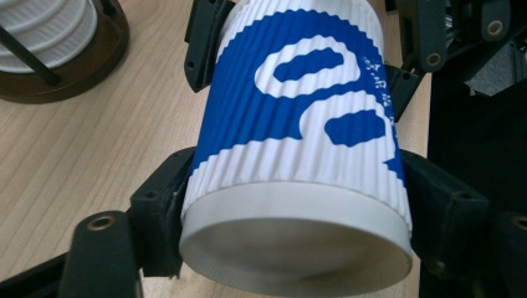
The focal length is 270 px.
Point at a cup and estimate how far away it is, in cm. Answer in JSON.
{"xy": [295, 215], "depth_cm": 5.0}
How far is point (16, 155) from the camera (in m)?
0.162
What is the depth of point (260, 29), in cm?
7.4
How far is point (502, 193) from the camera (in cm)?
17.9
